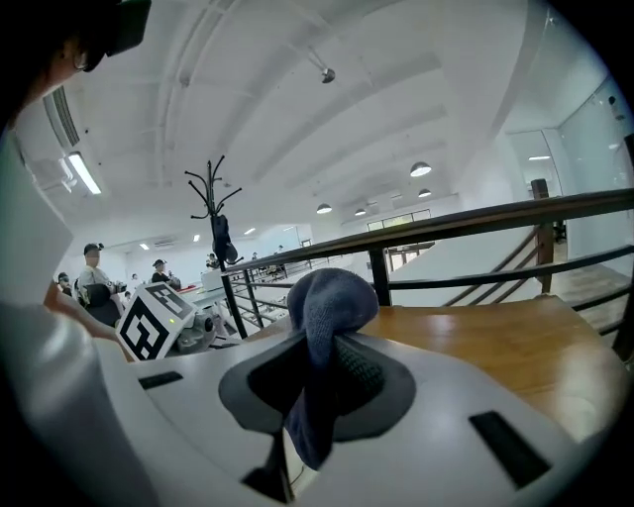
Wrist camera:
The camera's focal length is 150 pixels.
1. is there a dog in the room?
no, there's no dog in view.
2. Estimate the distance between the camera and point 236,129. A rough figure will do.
8 feet
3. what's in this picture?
a gripper is holding a dark blue-grey piece of fabric above a wooden surface, with a railing and a big white room behind it.
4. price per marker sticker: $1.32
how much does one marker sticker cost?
$1.32
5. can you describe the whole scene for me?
it's a fisheye view of a bright, white room with lamps on the ceiling and a dark railing running across. in front, a gripper holds a soft dark fabric item near a wooden surface. on the left there are a few people, a coat stand and a black and white marker cube.
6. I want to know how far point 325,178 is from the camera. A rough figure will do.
18 feet
